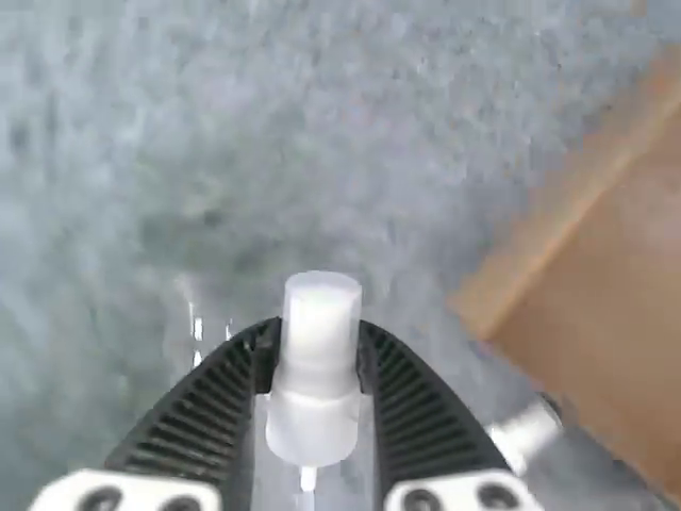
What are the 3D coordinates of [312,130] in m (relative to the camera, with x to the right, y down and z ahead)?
(-0.018, -0.062, 0.235)

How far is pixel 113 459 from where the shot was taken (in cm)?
8.2

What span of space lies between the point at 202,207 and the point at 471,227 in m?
0.134

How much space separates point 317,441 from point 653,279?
0.214 m

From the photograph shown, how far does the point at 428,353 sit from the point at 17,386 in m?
0.204

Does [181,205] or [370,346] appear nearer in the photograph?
[370,346]

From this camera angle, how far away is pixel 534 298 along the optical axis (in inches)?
9.79

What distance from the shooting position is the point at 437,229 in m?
0.241

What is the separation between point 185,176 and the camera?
0.767 feet

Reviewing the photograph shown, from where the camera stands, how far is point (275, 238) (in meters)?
0.237

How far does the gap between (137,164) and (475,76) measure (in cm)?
16.9

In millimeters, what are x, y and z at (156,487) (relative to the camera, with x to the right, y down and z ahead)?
(-29, 35, 73)

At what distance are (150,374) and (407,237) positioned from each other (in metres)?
0.144

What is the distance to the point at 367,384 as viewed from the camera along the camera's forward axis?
112 millimetres

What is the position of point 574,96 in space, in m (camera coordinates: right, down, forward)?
(0.110, -0.079, 0.237)

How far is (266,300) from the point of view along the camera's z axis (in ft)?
0.785

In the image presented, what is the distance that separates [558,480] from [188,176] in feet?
0.797

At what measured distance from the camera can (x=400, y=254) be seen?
241 millimetres

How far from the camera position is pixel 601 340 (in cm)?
25.1

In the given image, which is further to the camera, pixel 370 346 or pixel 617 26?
pixel 617 26
